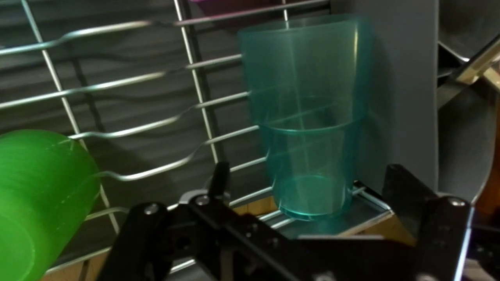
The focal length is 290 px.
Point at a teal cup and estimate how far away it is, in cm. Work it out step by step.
Position in the image: (308, 117)
Endpoints: (258, 126), (365, 111)
Size in the image = sqrt((365 - 258)**2 + (126 - 111)**2) = 108 px
Real size ~ 7.4 cm
Depth = focal length * real size / size in the image = 290 * 7.4 / 108 = 19.9 cm
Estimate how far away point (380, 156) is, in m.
0.23
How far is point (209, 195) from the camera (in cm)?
12.0
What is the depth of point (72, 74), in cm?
20.9
